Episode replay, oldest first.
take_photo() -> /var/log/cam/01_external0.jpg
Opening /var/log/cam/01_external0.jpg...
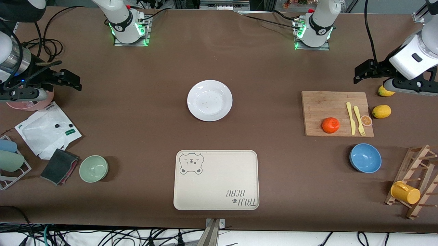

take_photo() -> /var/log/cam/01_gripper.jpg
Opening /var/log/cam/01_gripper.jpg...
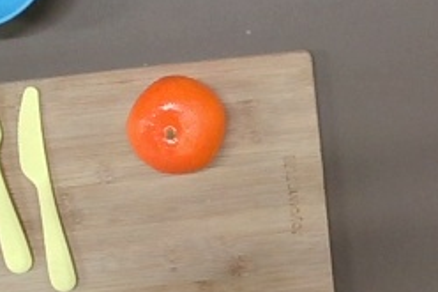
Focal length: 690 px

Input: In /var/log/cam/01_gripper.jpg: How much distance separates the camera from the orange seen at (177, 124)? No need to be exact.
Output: Looking through the camera, the orange seen at (177, 124) is about 505 millimeters away.
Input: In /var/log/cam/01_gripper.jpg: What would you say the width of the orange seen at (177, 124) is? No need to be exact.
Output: The true width of the orange seen at (177, 124) is 73 millimeters.
